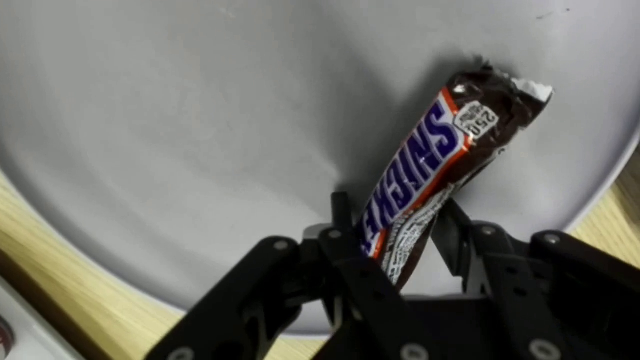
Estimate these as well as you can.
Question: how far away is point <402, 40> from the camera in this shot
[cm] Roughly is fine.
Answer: The camera is 14 cm from point <402, 40>.

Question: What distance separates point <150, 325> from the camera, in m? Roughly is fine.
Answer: Somewhere near 0.23 m.

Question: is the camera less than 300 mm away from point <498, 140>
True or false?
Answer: True.

